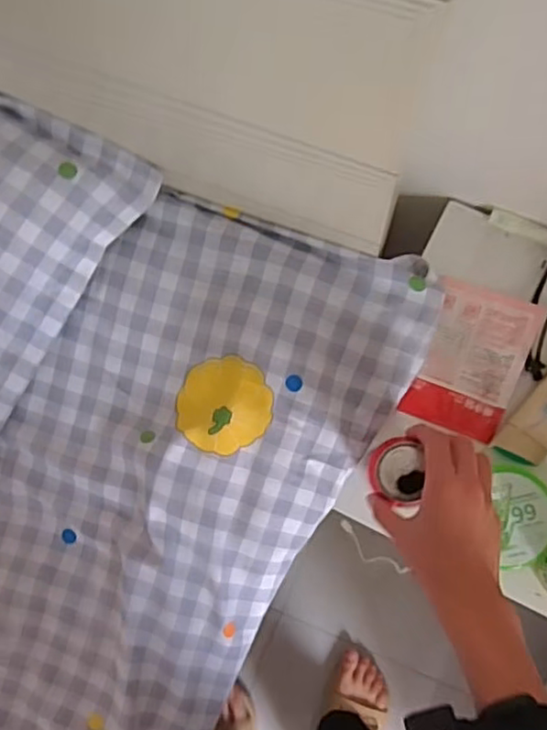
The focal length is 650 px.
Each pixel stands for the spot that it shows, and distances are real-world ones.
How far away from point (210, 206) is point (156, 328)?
0.14 meters

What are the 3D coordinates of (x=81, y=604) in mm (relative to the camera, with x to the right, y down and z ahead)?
(-204, 254, 660)

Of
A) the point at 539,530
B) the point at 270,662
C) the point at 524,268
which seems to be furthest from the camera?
the point at 270,662

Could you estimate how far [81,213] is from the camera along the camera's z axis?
636 mm

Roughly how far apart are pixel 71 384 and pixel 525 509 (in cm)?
47.8

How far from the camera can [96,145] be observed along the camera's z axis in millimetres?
636

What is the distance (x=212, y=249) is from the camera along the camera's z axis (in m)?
0.68

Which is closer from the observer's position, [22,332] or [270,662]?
[22,332]

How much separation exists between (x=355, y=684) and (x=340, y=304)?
2.439ft

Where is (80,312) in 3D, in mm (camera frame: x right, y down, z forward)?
(-204, -54, 683)

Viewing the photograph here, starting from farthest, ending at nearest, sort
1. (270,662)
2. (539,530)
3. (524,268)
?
1. (270,662)
2. (524,268)
3. (539,530)

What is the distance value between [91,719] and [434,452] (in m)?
0.46

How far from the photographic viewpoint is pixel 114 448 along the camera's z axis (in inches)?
26.09

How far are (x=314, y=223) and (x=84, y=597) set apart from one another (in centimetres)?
45.6

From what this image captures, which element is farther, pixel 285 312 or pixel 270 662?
pixel 270 662

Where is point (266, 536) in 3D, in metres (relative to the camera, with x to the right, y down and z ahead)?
(-0.007, 0.176, 0.650)

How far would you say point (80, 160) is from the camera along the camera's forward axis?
63.8cm

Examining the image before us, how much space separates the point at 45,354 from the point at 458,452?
1.381 ft

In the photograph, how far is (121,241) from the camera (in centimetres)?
68.9

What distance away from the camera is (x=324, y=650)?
1.12 meters

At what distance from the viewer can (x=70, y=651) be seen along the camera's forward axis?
662 mm

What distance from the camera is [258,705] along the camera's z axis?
1114 mm
